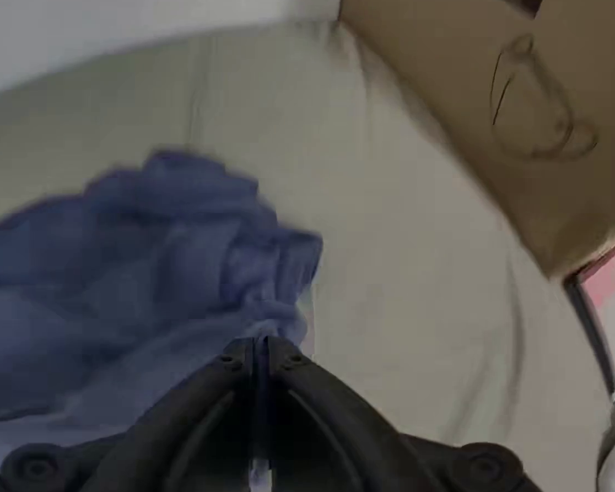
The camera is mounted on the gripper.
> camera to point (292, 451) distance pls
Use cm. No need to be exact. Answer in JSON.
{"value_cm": 8}
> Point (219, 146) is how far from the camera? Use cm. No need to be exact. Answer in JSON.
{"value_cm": 31}
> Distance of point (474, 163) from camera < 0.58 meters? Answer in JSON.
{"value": true}
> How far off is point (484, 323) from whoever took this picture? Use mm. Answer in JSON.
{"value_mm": 254}
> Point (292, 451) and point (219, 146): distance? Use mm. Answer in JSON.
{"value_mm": 293}
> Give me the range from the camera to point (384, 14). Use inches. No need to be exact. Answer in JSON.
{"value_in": 16}
